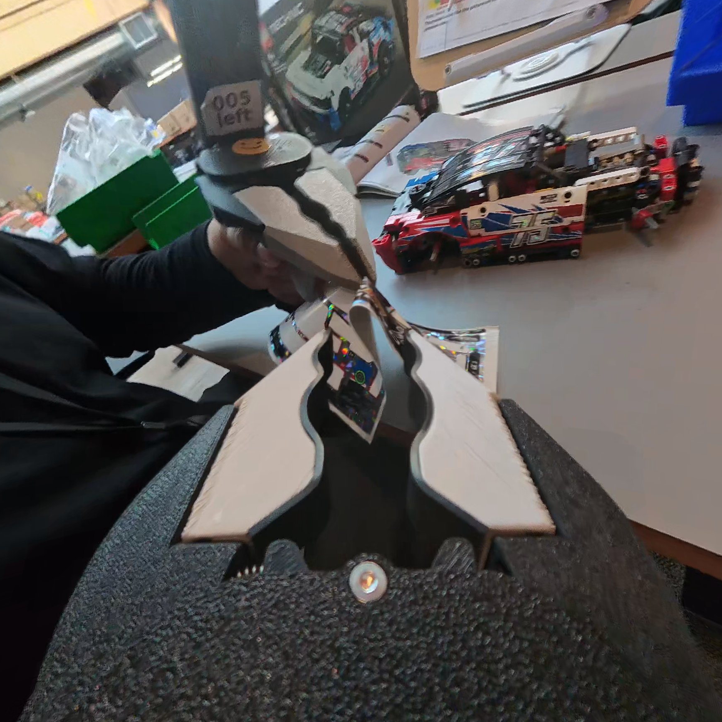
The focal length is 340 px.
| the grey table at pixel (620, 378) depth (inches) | 7.7 |
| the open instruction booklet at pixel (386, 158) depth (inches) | 21.4 |
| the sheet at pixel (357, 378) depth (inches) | 6.8 |
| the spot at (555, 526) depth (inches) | 2.4 |
